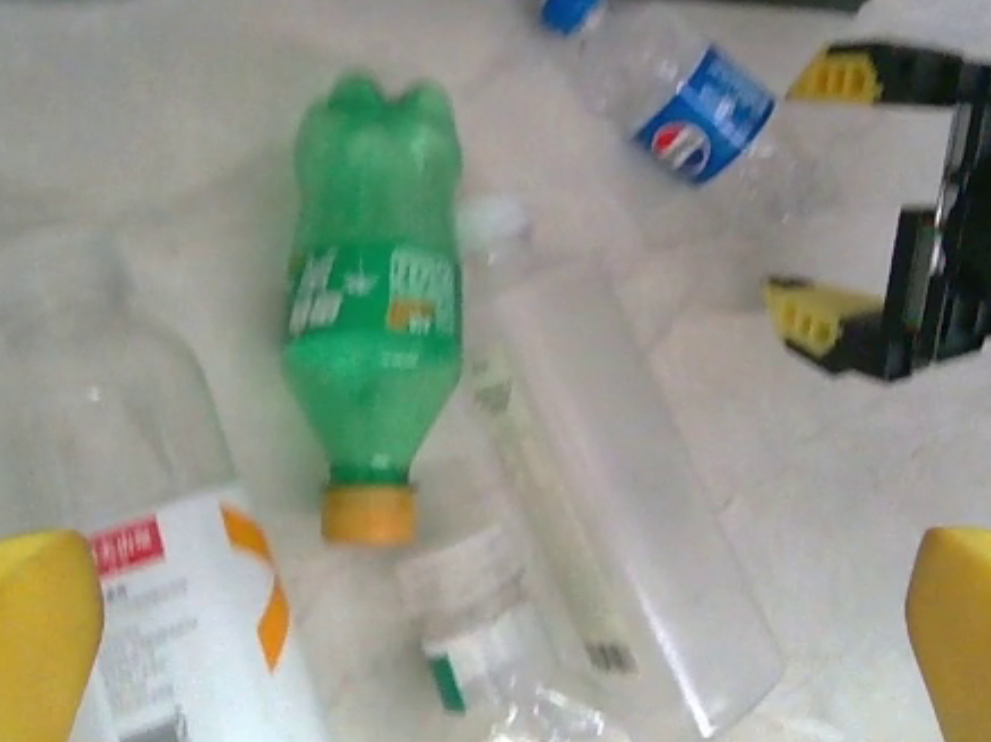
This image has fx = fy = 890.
### In standard image coordinates, where y grows downward, which of the orange-and-white label at (200, 693) or the yellow cap at (360, 512) has the smaller y value?
The yellow cap

### Turned upside down, would this picture show the yellow cap at (360, 512) on the gripper's left?
No

### Is the yellow cap at (360, 512) in the direction the gripper goes when it moves left in the camera image?
Yes

### Of the bottle at (369, 354) or the orange-and-white label at (200, 693), which one would someone be wrong to call the one on the left in this photo?
The bottle

### To move the orange-and-white label at (200, 693) farther from the middle of the picture, which way would it have to go, right or left?
Left

